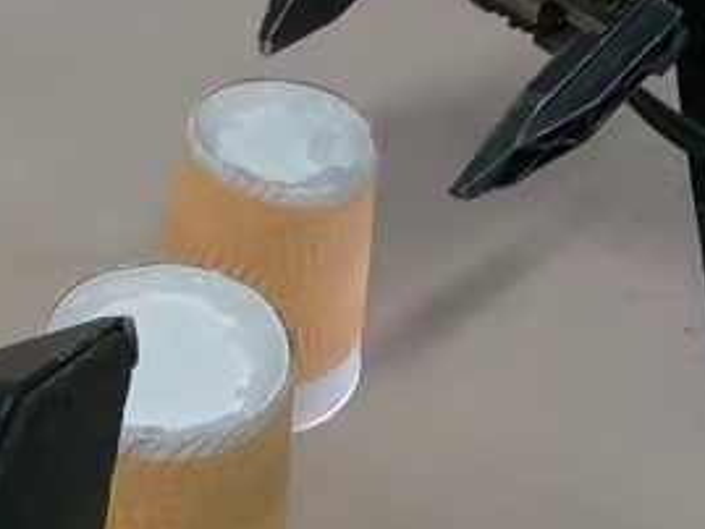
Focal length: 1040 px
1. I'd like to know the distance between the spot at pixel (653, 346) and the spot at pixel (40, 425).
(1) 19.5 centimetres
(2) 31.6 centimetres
(2)
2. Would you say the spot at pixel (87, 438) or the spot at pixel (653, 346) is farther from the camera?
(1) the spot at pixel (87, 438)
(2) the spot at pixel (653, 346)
(2)
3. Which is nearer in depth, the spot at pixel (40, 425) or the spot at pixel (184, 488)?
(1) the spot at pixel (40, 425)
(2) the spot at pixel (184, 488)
(1)
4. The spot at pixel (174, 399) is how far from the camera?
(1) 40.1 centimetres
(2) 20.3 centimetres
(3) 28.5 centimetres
(2)
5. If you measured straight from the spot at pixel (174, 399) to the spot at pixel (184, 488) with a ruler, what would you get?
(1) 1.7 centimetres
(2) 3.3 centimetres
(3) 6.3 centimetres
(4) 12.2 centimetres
(1)
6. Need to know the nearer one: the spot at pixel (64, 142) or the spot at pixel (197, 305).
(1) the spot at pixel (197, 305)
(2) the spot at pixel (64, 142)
(1)
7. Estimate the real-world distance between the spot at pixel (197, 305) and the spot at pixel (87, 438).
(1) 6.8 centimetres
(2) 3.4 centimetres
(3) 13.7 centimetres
(3)
